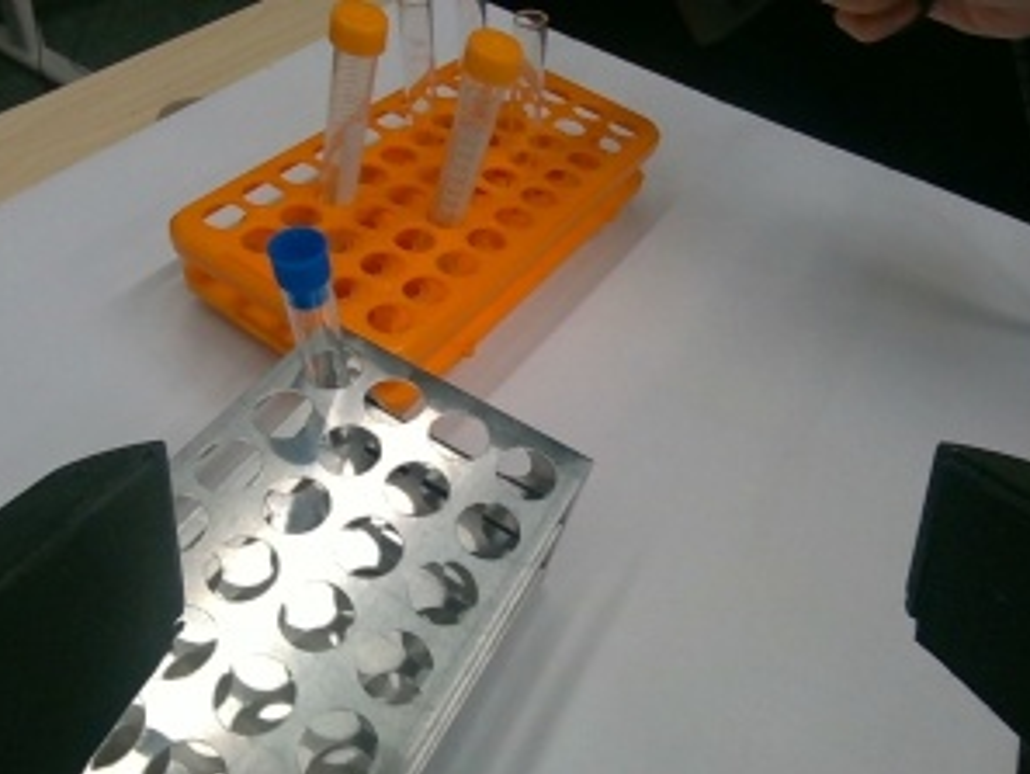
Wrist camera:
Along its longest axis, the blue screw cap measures 2 centimeters.
